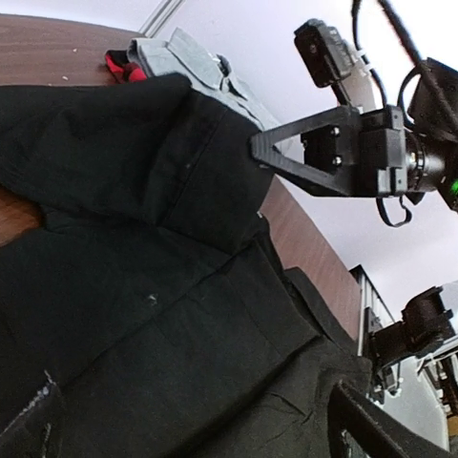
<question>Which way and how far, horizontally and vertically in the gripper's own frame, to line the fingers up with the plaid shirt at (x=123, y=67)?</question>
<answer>Left 101 millimeters and up 141 millimeters</answer>
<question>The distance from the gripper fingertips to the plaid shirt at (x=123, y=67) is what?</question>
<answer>430 millimeters</answer>
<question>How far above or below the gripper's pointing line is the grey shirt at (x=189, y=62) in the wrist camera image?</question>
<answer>Up 148 millimeters</answer>
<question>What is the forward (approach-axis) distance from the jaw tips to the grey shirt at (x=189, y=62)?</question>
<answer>423 millimeters</answer>
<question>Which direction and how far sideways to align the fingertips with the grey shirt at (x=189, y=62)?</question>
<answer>Left 10 millimeters</answer>
